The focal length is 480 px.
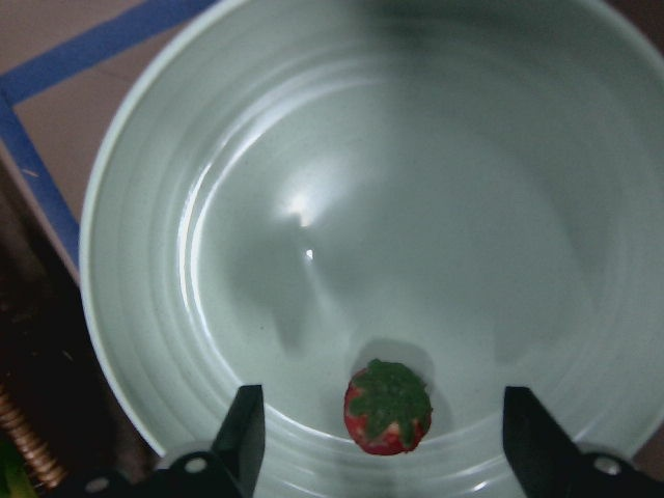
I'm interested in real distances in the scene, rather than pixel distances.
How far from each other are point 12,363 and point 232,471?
0.429 feet

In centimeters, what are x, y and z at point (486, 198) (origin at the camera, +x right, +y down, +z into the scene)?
(5.1, -1.8, 16.3)

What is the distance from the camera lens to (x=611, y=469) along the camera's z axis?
0.102 meters

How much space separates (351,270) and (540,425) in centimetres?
7.8

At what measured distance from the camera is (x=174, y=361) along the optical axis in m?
0.178

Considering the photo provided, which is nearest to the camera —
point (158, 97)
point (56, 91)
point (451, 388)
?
point (158, 97)

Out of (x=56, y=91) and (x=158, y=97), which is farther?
(x=56, y=91)

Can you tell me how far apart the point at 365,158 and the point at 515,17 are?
0.059m

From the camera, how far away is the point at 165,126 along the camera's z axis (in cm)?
14.6

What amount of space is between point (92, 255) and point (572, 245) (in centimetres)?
15.9

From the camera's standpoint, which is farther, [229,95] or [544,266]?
[544,266]

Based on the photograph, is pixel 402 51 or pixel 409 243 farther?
pixel 409 243

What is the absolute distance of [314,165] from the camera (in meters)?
0.161

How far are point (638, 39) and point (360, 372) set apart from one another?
13.4cm

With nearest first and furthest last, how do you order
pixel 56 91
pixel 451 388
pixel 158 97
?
pixel 158 97, pixel 56 91, pixel 451 388

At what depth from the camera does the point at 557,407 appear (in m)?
0.181

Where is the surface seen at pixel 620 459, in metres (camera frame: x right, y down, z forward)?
(0.063, 0.046, 0.105)

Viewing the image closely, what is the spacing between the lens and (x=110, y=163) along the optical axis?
0.142m

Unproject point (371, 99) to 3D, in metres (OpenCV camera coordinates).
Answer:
(0.012, -0.048, 0.152)

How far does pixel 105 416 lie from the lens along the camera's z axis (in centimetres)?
20.0

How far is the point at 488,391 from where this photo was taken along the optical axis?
0.187 metres

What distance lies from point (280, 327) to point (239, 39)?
0.324 ft

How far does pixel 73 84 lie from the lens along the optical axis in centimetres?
15.9
